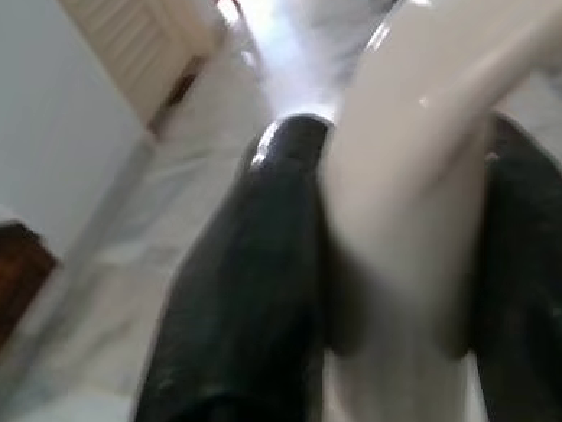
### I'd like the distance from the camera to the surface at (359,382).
about 80 millimeters

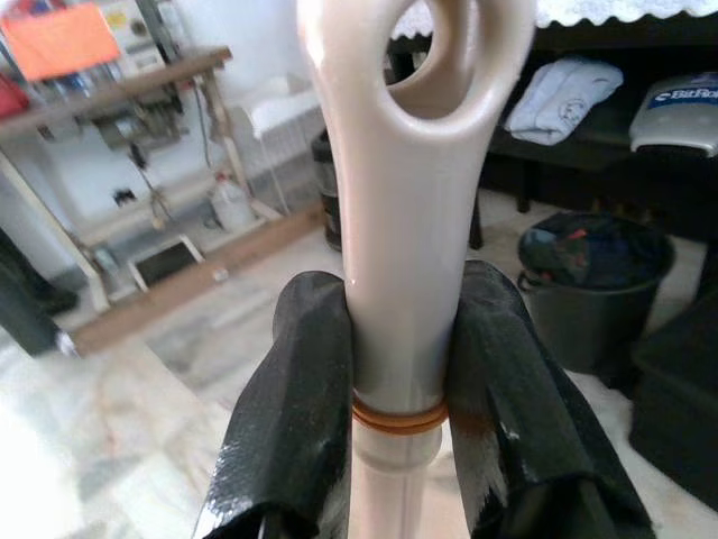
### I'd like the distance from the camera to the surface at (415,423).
about 93 millimeters

